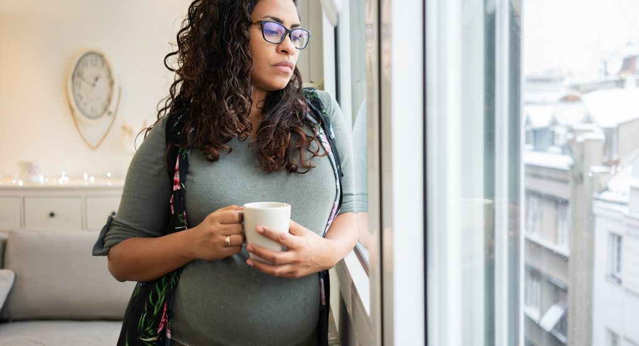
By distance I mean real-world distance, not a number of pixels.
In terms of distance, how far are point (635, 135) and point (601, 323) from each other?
0.14 metres

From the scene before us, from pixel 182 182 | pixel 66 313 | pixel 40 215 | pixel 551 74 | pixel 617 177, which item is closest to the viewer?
pixel 617 177

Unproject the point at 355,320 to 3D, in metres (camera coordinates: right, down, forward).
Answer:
(0.08, 0.32, 0.84)

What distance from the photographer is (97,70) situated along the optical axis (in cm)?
338

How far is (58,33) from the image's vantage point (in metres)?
3.39

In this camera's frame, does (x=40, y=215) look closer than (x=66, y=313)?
No

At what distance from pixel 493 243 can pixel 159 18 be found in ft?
12.1

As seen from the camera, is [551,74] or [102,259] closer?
[551,74]

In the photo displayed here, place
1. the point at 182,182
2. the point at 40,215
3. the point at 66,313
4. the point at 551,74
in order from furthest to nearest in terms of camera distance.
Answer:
the point at 40,215 > the point at 66,313 > the point at 182,182 > the point at 551,74

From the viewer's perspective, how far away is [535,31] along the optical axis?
34 cm

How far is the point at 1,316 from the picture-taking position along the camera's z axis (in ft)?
5.51

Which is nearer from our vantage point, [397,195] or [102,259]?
[397,195]

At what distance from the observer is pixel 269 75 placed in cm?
91

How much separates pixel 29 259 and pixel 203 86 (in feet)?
4.55

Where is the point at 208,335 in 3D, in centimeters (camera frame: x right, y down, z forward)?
(-23, 34, 83)

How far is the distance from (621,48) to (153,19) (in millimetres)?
3811

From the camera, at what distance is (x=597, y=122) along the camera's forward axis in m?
0.27

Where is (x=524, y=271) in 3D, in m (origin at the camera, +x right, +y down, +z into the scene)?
(0.20, 0.10, 0.38)

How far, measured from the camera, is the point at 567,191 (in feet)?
1.01

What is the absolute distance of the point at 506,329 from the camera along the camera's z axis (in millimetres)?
421

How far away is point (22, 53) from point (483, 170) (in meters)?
4.18

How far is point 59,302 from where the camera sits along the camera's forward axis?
168 cm

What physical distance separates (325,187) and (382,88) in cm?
36
